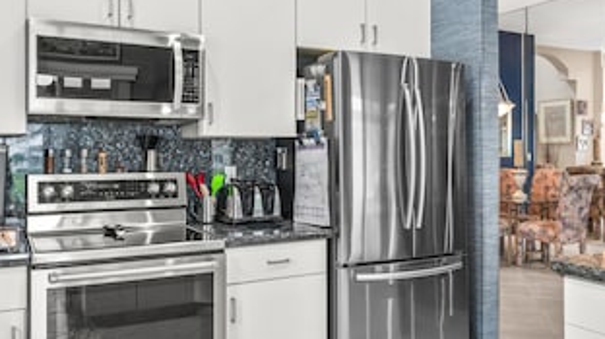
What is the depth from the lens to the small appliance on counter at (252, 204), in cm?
291.4
